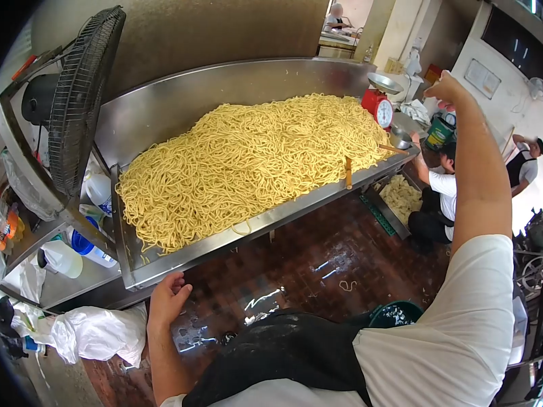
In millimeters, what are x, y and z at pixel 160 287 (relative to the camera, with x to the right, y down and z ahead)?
(-246, 181, 385)

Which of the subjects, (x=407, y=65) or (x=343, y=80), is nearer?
(x=343, y=80)

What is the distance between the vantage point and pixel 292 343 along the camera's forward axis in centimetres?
26.9

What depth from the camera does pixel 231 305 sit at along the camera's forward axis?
127.6 cm

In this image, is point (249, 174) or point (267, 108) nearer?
point (249, 174)

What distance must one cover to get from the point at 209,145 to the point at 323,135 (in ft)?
1.70

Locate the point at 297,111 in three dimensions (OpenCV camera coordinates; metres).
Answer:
(0.123, -0.461, 0.971)

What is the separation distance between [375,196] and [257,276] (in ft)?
4.24

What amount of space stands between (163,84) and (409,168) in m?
2.59

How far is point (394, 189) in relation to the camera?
175.9cm

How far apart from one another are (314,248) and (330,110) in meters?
0.98

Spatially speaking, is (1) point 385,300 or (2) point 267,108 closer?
(2) point 267,108

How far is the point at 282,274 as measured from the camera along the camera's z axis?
1.42 metres

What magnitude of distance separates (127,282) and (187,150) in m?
0.52

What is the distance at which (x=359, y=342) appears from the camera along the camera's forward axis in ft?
0.70

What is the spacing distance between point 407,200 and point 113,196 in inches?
87.40

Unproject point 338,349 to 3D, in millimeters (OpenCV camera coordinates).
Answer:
(83, 194, 216)

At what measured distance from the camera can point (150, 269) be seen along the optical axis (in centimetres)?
58.4

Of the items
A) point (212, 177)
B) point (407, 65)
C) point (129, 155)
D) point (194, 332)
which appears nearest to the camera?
point (212, 177)

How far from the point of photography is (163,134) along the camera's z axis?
0.87m

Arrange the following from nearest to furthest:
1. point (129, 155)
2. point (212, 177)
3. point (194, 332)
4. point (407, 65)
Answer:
point (212, 177), point (129, 155), point (194, 332), point (407, 65)

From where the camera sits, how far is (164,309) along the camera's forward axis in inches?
13.96

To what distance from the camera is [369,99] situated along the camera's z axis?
1.12 m
